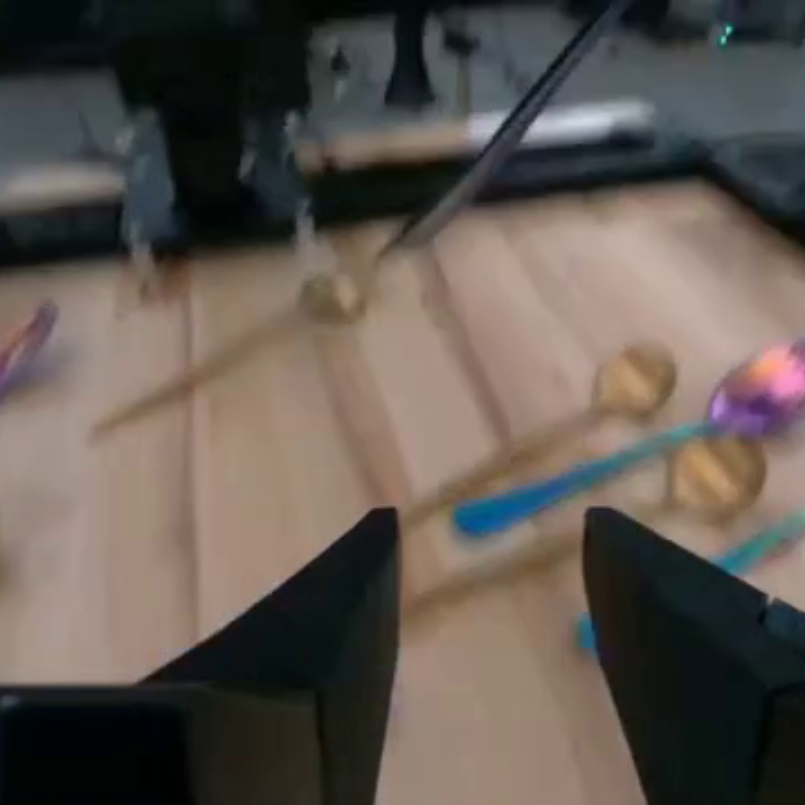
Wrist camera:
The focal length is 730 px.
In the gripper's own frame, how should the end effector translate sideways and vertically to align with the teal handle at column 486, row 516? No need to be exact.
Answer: It's 0.01 metres right and 0.09 metres down in the gripper's frame.
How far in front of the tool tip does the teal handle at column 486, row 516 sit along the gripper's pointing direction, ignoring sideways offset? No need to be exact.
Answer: 0.18 metres from the fingertips.
